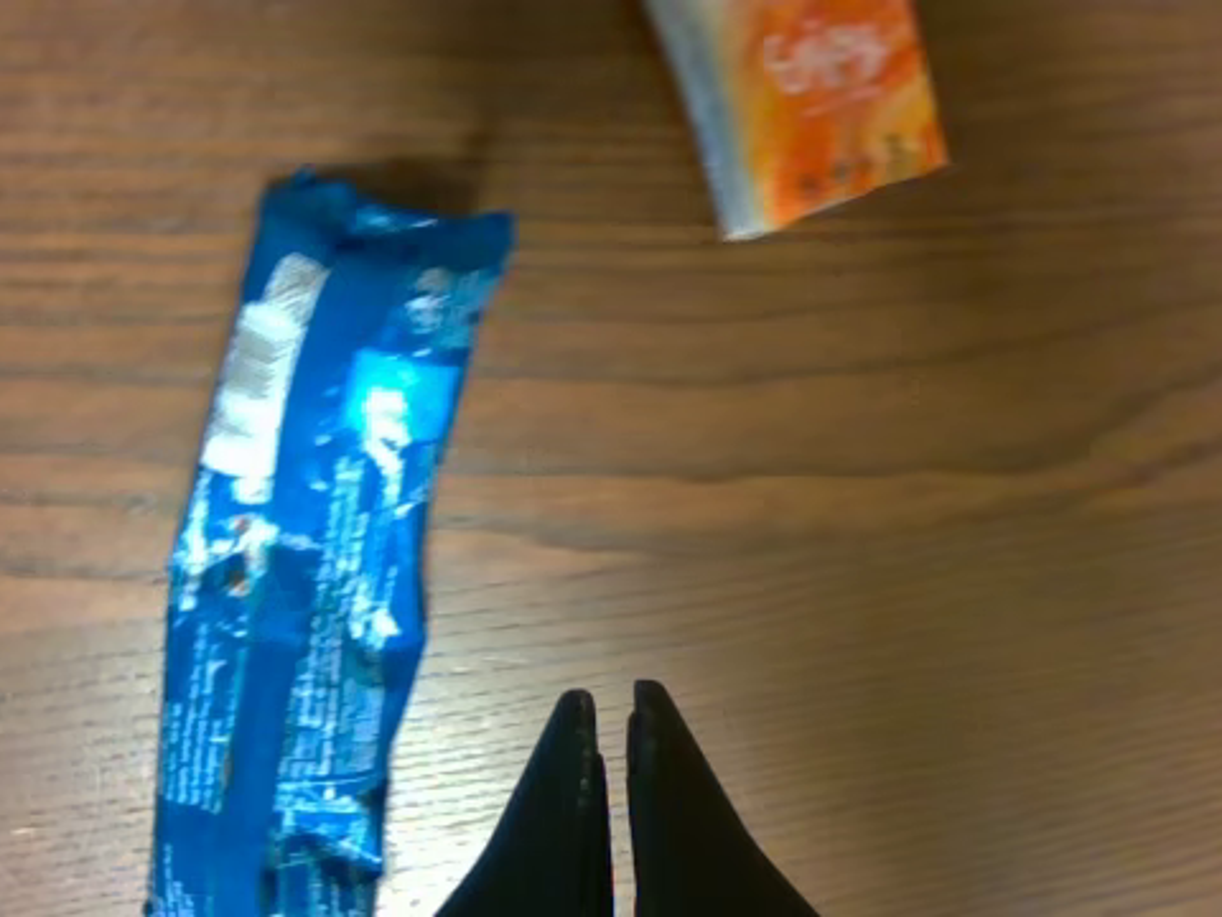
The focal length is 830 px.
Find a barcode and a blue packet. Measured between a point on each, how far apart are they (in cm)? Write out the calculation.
Barcode: at (271, 332), depth ≈ 17.1 cm
Blue packet: at (372, 278), depth ≈ 16.8 cm
Gap across the image ≈ 2.4 cm
Depth gap = 17.1 - 16.8 = 0.3 cm
Total distance = √(gap across the image² + depth gap²) = √(2.4² + 0.3²) = 2.4 cm
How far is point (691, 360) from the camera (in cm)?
22.0
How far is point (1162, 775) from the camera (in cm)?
28.1
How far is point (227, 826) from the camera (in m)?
0.196
